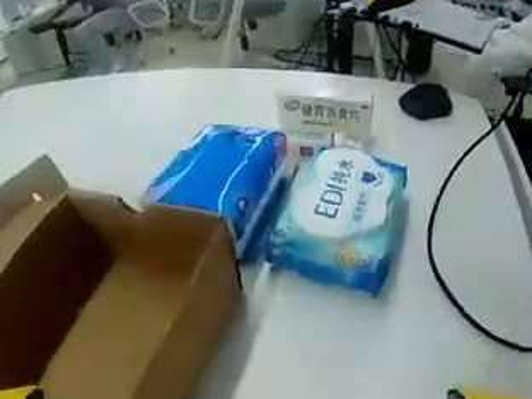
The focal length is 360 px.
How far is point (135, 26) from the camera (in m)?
2.473
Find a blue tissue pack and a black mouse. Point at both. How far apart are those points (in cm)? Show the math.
Blue tissue pack: pixel (338, 236), depth: about 26.3 cm
Black mouse: pixel (425, 103), depth: about 45.4 cm
Offset in the image plane: about 28.1 cm
Depth offset = 45.4 - 26.3 = 19.1 cm
Distance = sqrt(offset in the image plane^2 + depth offset^2) = sqrt(28.1^2 + 19.1^2) = 34.0 cm
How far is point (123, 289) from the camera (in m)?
0.322
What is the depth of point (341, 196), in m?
0.284
